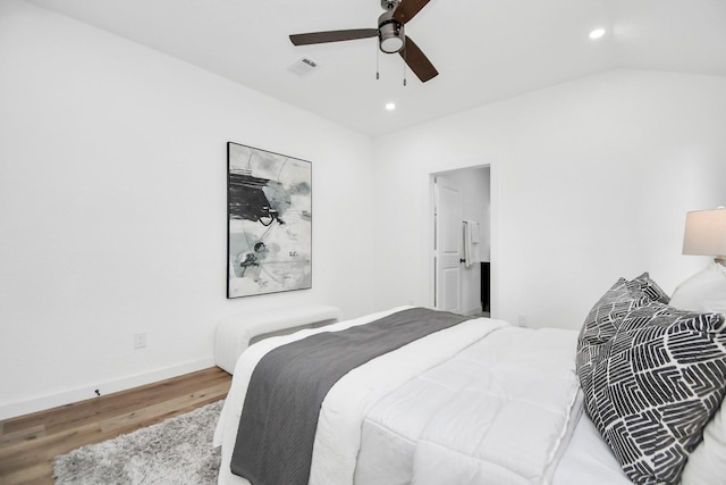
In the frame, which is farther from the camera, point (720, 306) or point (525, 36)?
point (525, 36)

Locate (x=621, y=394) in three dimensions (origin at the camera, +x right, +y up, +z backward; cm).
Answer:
(71, -42, -89)

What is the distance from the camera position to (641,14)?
6.88 feet

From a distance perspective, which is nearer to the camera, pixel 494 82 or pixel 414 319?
pixel 414 319

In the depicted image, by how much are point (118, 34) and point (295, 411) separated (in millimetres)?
3047

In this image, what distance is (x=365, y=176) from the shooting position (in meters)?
4.62

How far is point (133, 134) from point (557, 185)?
3807 millimetres

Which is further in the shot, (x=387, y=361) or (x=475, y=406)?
(x=387, y=361)

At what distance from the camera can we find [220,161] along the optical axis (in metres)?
3.09

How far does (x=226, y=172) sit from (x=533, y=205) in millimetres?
3091

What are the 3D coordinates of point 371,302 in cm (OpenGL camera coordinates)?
(12, -86, -465)

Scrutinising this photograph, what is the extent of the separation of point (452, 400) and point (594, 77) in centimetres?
333

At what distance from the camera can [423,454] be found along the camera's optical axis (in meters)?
0.92

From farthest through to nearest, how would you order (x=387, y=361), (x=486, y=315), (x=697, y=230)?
1. (x=486, y=315)
2. (x=697, y=230)
3. (x=387, y=361)

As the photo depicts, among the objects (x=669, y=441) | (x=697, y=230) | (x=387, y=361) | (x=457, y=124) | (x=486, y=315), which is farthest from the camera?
(x=486, y=315)

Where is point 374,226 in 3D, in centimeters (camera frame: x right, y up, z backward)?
(17, 23, -468)

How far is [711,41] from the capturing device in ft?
6.88

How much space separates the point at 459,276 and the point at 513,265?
143 centimetres

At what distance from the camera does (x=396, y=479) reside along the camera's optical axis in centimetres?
98

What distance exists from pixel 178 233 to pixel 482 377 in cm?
265

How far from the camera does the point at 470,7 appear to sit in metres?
2.17

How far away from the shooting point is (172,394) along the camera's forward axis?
2428 millimetres

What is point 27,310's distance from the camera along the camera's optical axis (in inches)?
84.3
